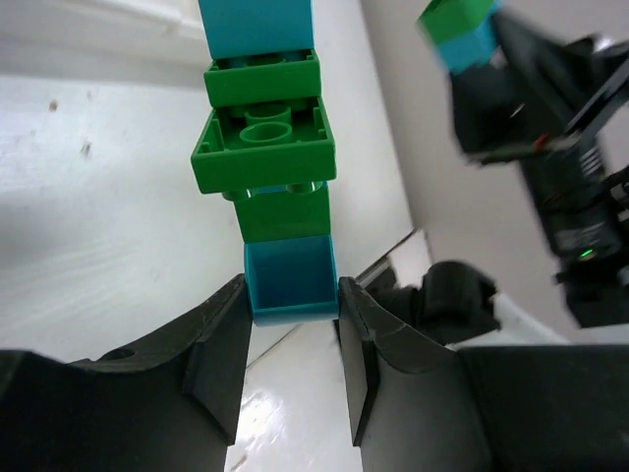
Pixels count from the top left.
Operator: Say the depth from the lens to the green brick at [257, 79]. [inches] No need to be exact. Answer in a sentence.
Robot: The range from the camera to the green brick at [257, 79] is 4 in.
